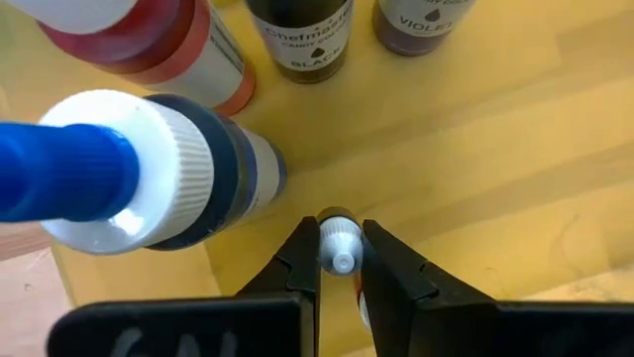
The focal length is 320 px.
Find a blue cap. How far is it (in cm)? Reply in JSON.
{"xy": [69, 165], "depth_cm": 4.0}
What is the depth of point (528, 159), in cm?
14.3
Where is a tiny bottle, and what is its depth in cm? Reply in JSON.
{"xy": [135, 174], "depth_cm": 4.9}
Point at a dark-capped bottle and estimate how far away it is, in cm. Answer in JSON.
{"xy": [302, 26], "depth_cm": 8.7}
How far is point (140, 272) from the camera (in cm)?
15.1
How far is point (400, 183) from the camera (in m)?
0.15
